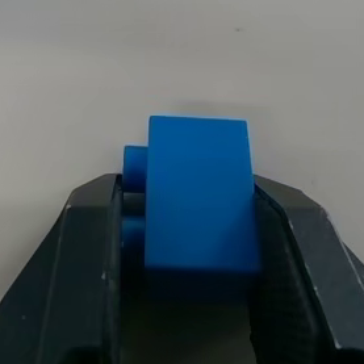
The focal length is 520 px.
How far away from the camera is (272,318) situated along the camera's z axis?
0.073 metres

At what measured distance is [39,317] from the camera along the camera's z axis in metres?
0.061

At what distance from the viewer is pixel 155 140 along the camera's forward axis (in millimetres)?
88

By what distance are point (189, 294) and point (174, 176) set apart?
1.9 cm

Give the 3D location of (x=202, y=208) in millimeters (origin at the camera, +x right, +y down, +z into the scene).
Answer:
(3, 4, 82)

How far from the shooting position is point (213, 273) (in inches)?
3.05

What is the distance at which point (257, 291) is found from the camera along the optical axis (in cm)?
8.0

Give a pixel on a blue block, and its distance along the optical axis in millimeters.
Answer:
(200,195), 84 millimeters

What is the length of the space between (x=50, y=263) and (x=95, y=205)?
0.012 meters

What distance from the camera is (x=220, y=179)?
85mm

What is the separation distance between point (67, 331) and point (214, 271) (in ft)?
0.084

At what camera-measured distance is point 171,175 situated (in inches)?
3.35

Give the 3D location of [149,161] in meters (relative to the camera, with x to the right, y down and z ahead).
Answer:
(-0.006, -0.004, 0.086)

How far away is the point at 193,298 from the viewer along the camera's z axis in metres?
0.085
